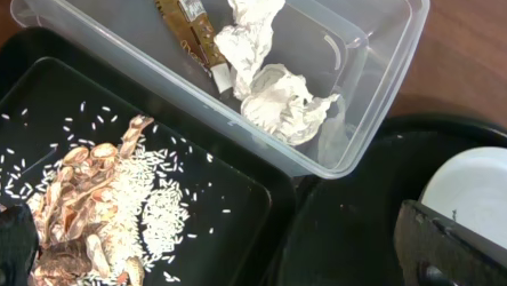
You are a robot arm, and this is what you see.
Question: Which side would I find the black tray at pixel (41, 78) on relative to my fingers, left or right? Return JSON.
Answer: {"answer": "left"}

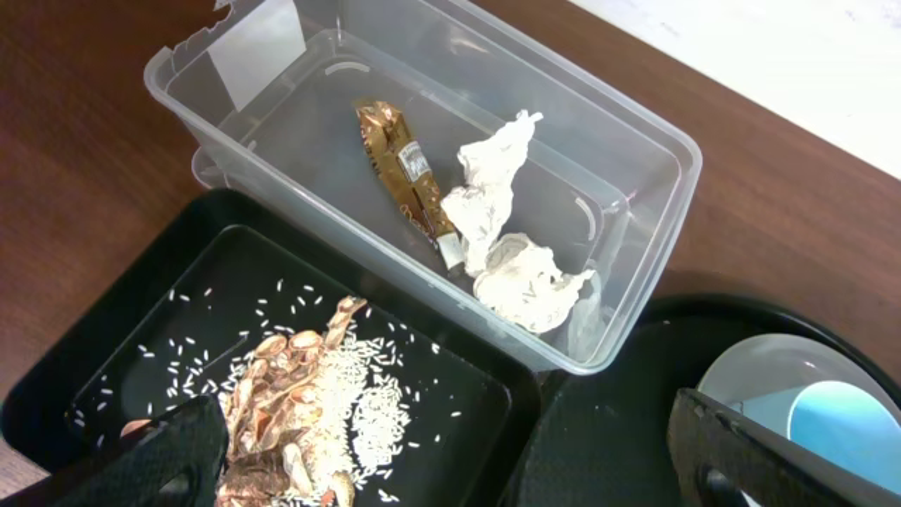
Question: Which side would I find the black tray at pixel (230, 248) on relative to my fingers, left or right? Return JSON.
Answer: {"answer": "left"}

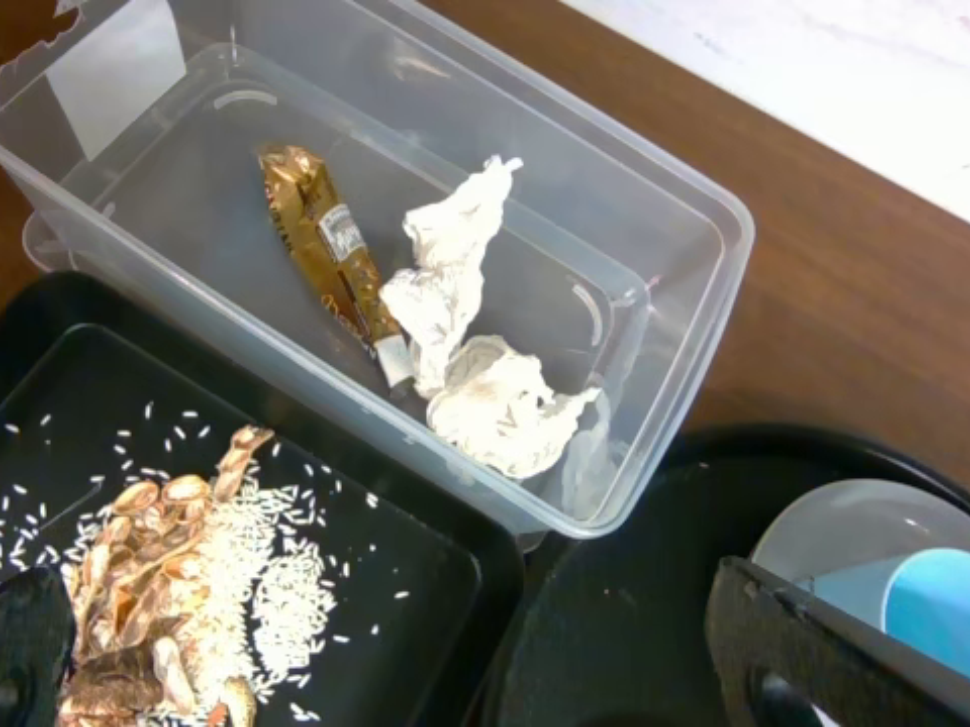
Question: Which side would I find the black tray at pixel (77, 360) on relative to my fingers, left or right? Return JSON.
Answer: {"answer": "left"}

